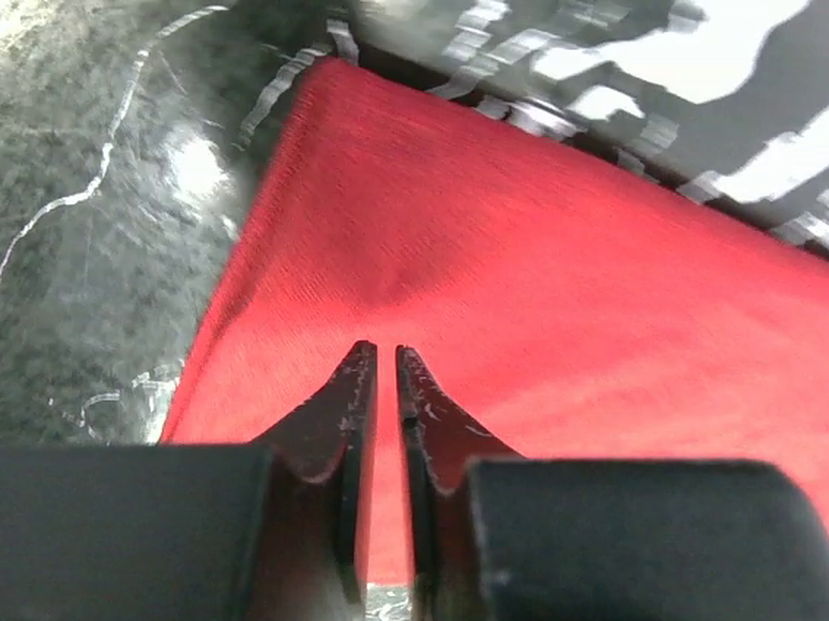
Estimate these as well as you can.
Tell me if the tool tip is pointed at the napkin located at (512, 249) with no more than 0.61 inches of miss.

Nope

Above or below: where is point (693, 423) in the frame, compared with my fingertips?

Below

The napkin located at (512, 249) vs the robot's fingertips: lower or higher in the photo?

Higher

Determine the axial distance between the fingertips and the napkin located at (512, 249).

25 millimetres

